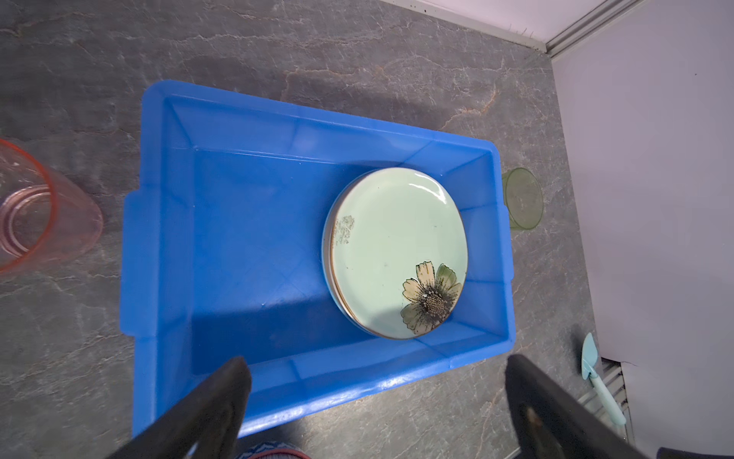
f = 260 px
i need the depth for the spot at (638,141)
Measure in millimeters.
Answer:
524
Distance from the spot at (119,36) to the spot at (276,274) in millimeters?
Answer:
271
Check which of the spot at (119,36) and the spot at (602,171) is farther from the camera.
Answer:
spot at (602,171)
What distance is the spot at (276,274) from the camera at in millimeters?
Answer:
292
